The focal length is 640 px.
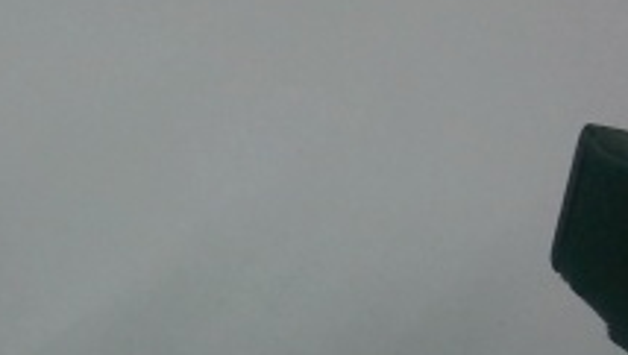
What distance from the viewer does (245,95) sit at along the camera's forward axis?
0.770 ft

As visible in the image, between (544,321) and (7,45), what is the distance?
245mm

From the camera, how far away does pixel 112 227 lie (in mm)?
192

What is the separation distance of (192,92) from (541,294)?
13.8 centimetres

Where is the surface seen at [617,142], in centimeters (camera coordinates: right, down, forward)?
(4.0, -0.5, 9.1)

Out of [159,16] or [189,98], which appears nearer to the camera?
[189,98]

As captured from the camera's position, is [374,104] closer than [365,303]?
No

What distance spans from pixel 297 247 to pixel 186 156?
0.056m

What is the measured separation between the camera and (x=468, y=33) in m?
0.252

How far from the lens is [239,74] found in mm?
244

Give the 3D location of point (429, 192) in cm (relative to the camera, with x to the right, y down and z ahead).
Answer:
(3.3, 0.4, 19.5)

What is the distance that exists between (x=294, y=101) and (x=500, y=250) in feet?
0.293

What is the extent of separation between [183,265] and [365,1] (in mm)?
149

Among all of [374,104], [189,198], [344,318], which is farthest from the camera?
[374,104]

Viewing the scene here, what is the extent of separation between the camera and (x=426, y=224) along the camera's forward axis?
0.610ft

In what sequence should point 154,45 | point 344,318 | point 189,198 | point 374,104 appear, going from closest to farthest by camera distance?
point 344,318 → point 189,198 → point 374,104 → point 154,45

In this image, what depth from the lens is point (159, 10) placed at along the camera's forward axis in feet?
0.936

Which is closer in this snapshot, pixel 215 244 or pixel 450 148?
pixel 215 244

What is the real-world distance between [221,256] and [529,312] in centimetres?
8.1

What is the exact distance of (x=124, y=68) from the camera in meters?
0.254

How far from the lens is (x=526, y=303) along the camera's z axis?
0.546 ft

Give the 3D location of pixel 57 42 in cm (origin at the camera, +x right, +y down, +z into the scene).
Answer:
(-11.6, -6.1, 27.4)

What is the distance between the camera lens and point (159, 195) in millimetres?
201
